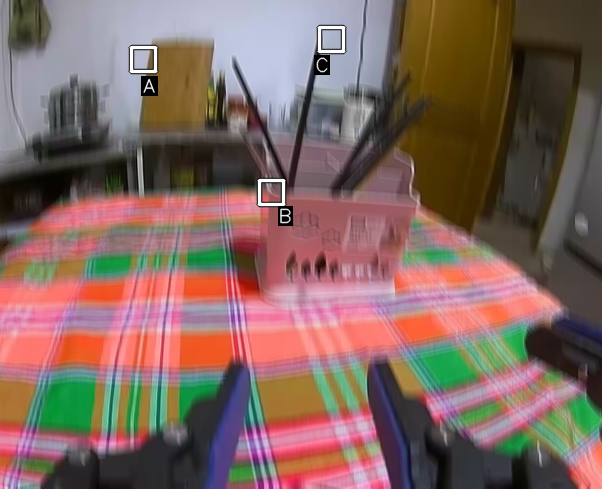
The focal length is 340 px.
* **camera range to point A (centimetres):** 129.7
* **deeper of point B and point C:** point C
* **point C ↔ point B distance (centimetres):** 167.5
